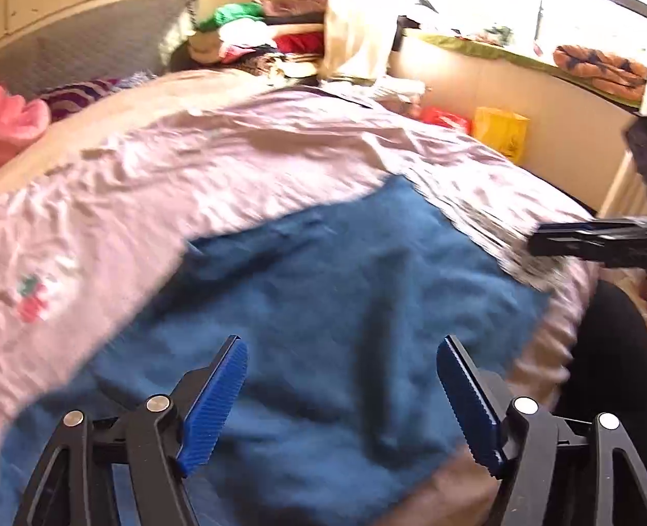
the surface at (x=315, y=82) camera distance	162 centimetres
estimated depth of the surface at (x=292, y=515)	12 centimetres
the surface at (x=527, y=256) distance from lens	25 centimetres
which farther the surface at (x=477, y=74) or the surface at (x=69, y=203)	the surface at (x=477, y=74)
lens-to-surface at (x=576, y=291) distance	23 centimetres
